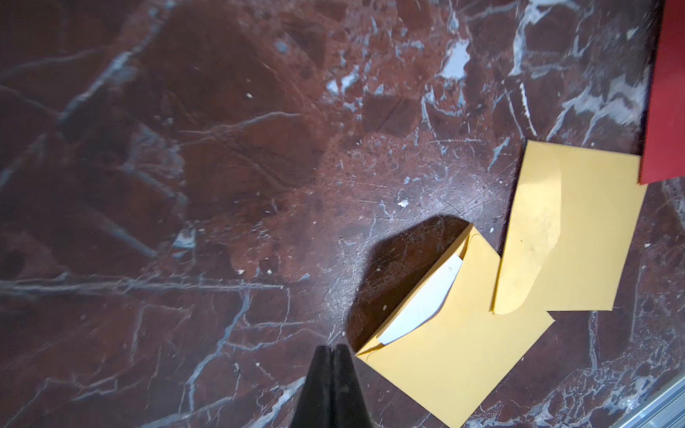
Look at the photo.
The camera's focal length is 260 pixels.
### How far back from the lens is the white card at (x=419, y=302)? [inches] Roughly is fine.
7 inches

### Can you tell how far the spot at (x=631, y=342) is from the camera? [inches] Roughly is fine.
9 inches

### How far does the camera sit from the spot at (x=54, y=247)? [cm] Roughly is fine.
12 centimeters

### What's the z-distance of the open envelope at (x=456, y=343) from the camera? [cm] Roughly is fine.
19 centimeters

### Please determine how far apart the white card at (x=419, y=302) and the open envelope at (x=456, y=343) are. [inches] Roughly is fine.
2 inches

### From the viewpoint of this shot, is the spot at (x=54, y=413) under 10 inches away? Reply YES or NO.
YES

